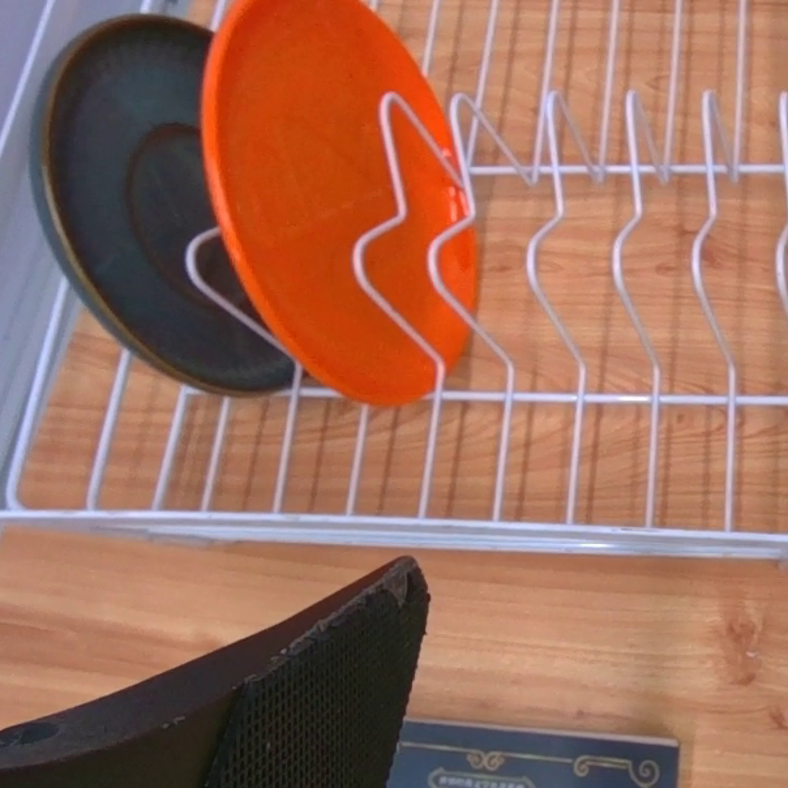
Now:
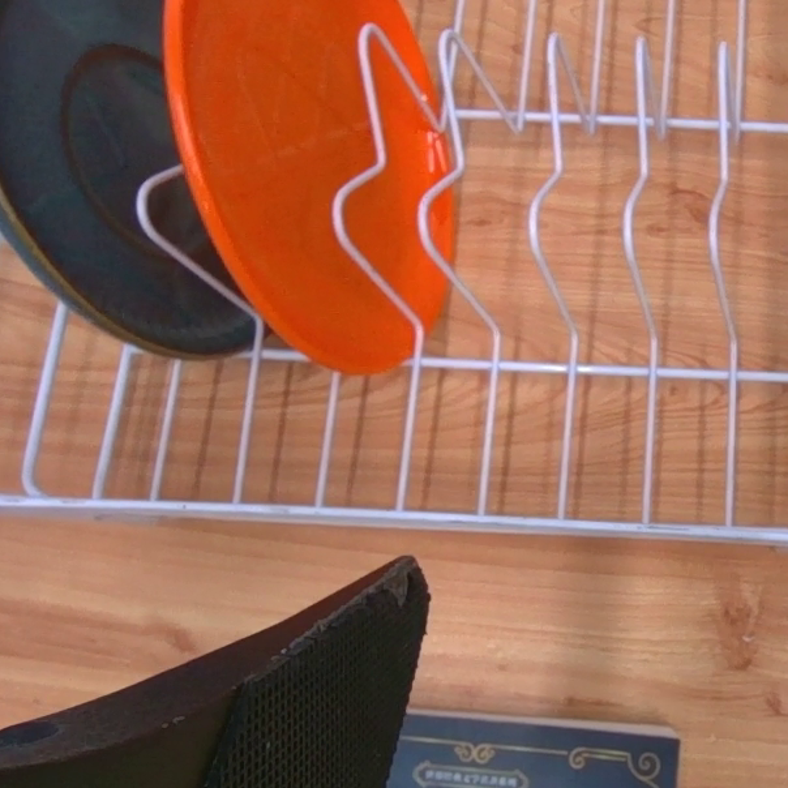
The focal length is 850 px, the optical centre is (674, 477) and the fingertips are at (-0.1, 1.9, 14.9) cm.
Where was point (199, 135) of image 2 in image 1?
[233, 194]
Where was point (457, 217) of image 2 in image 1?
[480, 264]
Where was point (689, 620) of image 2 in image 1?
[695, 636]
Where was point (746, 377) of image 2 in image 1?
[745, 402]
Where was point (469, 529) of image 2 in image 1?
[484, 545]
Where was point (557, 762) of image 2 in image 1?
[563, 770]
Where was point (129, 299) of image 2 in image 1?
[182, 343]
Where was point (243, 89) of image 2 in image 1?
[281, 156]
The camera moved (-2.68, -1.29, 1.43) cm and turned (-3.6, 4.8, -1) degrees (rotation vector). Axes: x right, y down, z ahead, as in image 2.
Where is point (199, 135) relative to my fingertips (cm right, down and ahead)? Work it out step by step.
Same point in image 1: (233, 194)
Lens distortion: small
Corrected for the turn = (233, 194) rotated by (3.6, -4.8, 1) degrees = (132, 108)
Shift in x = 132 − 199 = -67 px
Pixels from centre = 132 − 674 = -542 px
Depth = (focal length × move right − pixels from centre × move ahead) / shift = (850 × (-2.68) − (-542) × 1.43) / (-67) = (-2278 − (-775.06)) / (-67) = -1502.94 / (-67) = 22.4 cm
Right of the camera ≈ -12.7 cm
Down from the camera ≈ -9.1 cm
From the fingertips = (right, down, depth) − fingertips = (-12.7, -9.1, 22.4) − (-0.1, 1.9, 14.9) = (-12.6, -11.0, 7.5) cm
Would the fingertips close on that exact spot? no
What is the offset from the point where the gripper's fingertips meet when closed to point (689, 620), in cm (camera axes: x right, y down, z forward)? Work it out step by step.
Same point in image 1: (695, 636)
Lens distortion: small
Corrected for the turn = (695, 636) rotated by (3.6, -4.8, 1) degrees = (622, 581)
Shift in x = 622 − 689 = -67 px
Pixels from centre = 622 − 674 = -52 px
Depth = (focal length × move right − pixels from centre × move ahead) / shift = (850 × (-2.68) − (-52) × 1.43) / (-67) = (-2278 − (-74.36)) / (-67) = -2203.64 / (-67) = 32.9 cm
Right of the camera = (x − centre x) × depth / focal length = (689 − 674) × 32.9 / 850 = 0.6 cm
Down from the camera = (y − centre y) × depth / focal length = (620 − 477) × 32.9 / 850 = 5.5 cm
From the fingertips = (right, down, depth) − fingertips = (0.6, 5.5, 32.9) − (-0.1, 1.9, 14.9) = (0.7, 3.6, 18.0) cm
Would the fingertips close on that exact spot? no
